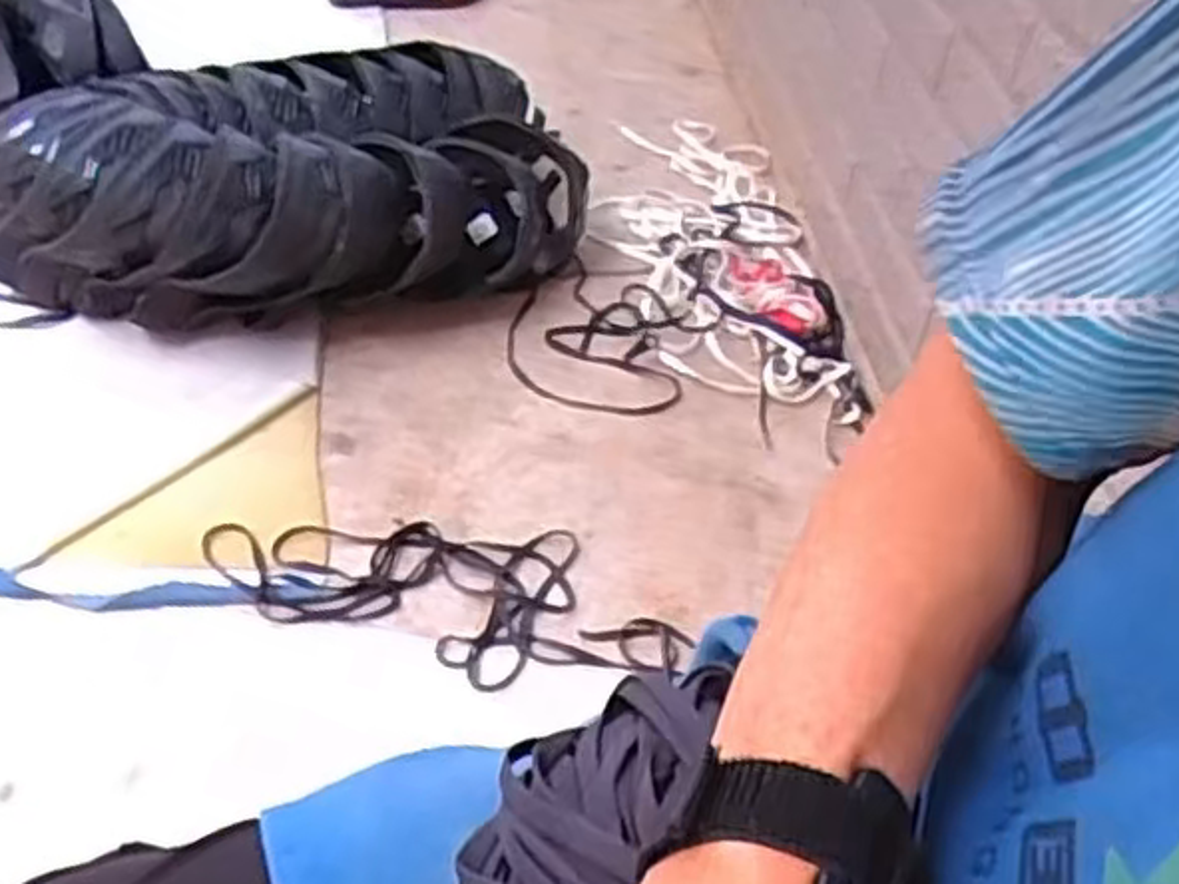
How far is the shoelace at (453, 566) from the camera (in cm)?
96.6
